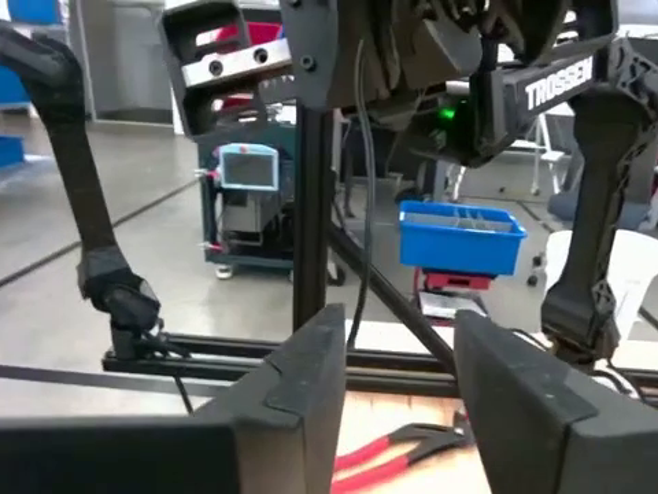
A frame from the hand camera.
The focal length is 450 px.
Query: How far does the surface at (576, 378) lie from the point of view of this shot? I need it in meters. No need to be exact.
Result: Around 0.07m
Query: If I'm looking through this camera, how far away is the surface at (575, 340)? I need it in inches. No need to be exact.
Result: Around 21in
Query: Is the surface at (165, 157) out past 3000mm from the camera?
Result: Yes
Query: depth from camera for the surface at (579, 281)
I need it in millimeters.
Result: Around 513mm
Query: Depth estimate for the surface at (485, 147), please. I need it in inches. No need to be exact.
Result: Around 11in
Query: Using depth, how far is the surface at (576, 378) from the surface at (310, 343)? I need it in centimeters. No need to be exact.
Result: Around 5cm
